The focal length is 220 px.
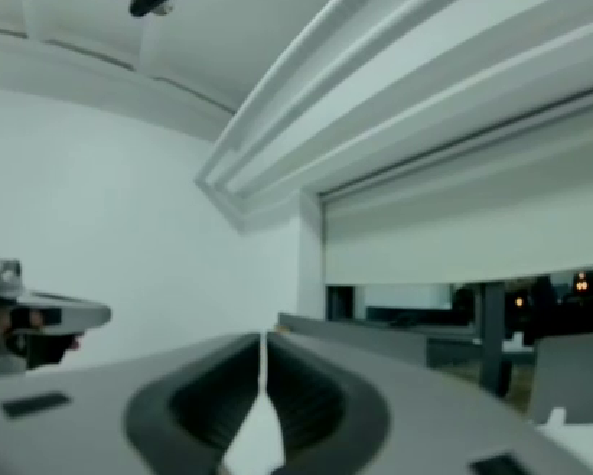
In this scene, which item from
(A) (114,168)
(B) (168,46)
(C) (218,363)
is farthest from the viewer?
(B) (168,46)

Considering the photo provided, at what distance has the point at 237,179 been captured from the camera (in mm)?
1923

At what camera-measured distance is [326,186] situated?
1.383 metres

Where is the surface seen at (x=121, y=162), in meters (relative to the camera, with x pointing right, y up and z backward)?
(-1.356, 0.593, -1.318)

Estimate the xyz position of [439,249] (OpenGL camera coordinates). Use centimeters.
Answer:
(63.1, -5.4, -89.8)

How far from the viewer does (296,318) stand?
3.620 feet

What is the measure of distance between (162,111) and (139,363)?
2.383 m

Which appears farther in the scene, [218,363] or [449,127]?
[449,127]

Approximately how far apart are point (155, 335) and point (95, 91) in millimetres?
2203

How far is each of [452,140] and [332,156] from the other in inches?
24.56

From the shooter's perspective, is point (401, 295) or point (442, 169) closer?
point (442, 169)

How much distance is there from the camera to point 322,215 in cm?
148.9

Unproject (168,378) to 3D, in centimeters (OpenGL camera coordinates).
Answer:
(-3.8, -4.4, -5.3)

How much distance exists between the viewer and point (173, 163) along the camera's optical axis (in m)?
1.629

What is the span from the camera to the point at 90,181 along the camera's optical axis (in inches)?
44.70

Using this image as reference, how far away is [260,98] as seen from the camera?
0.916 m

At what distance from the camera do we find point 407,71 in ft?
2.420

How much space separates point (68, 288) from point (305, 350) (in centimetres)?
173.1

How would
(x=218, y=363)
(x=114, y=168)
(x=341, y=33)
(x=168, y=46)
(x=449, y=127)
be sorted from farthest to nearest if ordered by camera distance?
(x=168, y=46), (x=114, y=168), (x=341, y=33), (x=449, y=127), (x=218, y=363)

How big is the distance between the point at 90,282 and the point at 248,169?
1509 millimetres

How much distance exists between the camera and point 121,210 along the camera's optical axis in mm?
1282

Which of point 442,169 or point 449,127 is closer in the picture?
point 449,127

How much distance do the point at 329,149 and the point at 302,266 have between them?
0.727 m
